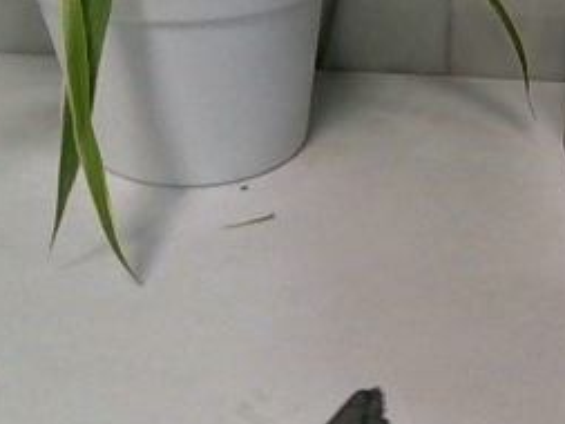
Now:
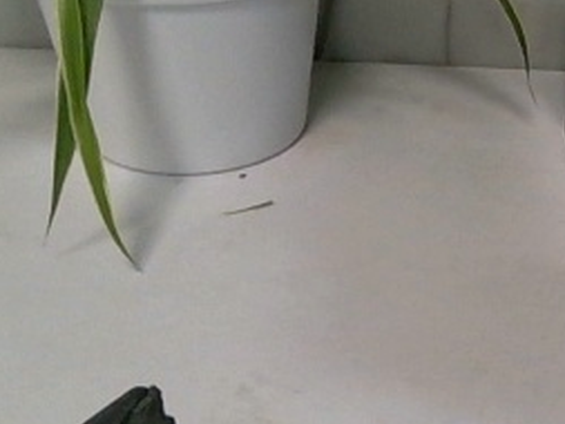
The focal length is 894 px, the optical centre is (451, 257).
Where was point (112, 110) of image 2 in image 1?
[116, 124]
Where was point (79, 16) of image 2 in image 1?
[84, 34]
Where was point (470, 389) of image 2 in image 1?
[467, 407]
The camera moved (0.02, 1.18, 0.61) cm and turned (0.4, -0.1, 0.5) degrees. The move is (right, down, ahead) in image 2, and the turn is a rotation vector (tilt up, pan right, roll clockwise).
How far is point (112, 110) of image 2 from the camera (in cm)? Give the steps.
In image 1: (116, 124)
Lens distortion: small
Corrected for the turn = (116, 124) rotated by (-0.4, 0.1, -0.5) degrees = (117, 133)
Disparity in y = 133 - 110 = 23 px
Pixels from centre = 133 - 257 = -124 px
Depth = (focal length * move down - pixels from centre * move ahead) / disparity = (894 * 1.18 - (-124) * 0.61) / 23 = (1054.92 - (-75.64)) / 23 = 1130.56 / 23 = 49.2 cm
